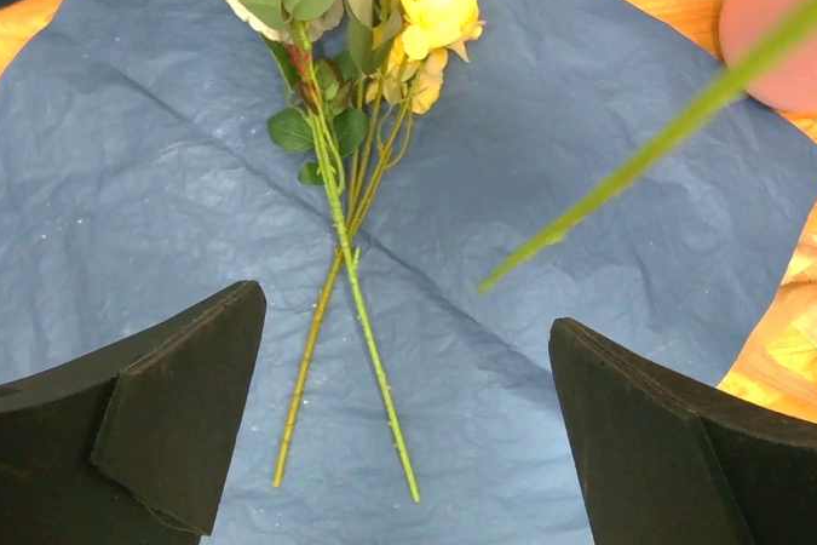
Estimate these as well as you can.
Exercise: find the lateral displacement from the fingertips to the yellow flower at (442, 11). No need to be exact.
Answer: right 2 cm
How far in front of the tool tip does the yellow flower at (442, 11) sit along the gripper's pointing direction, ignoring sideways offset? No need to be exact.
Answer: ~25 cm
